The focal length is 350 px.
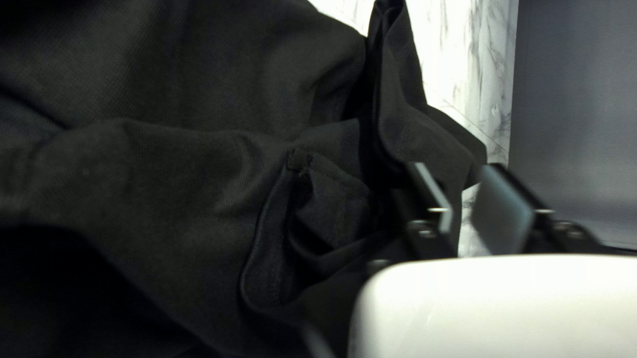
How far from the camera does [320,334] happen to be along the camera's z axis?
0.291ft

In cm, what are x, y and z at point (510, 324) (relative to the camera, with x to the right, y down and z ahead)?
(3.8, 2.7, 6.5)

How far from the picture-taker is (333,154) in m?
0.170

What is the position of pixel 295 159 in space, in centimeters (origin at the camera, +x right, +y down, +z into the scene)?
(-0.6, -0.9, 15.4)

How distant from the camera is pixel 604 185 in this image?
50.5cm

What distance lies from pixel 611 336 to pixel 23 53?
0.470 ft

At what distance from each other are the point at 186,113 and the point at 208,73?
0.018 metres

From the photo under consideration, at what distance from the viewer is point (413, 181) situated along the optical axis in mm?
136

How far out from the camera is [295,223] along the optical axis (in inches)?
6.17

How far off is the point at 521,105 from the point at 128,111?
63.8 centimetres

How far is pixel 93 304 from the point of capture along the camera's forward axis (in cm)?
11.1

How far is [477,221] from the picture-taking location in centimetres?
15.5

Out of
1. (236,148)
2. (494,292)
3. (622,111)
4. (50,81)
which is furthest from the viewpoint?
(622,111)

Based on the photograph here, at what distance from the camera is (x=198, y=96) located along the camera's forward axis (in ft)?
0.425

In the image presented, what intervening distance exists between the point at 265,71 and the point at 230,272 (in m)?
0.088

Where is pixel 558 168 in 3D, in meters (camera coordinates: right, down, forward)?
(0.388, -0.019, 0.542)

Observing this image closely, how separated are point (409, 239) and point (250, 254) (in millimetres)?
68

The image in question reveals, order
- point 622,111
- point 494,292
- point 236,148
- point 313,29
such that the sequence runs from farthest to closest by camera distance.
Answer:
point 622,111 → point 313,29 → point 236,148 → point 494,292

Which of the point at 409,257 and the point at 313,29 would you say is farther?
the point at 313,29

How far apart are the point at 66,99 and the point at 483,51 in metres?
0.489

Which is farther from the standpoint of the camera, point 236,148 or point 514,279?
point 236,148

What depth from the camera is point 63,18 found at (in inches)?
3.61
